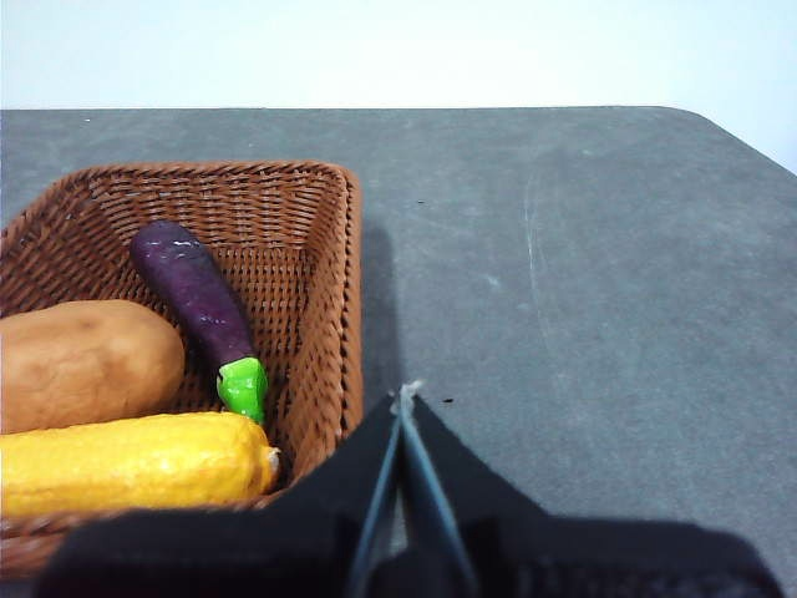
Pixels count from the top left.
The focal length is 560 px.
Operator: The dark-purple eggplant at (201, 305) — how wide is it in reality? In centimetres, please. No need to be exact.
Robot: 3 cm
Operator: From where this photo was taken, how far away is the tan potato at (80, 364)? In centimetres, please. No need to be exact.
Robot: 22 cm
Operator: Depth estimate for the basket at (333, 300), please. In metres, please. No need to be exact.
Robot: 0.25 m
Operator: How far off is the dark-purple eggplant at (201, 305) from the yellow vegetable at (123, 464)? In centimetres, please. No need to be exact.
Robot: 10 cm
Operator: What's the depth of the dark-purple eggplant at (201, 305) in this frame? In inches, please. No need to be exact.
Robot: 11 in
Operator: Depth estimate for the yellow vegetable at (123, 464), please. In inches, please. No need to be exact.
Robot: 8 in
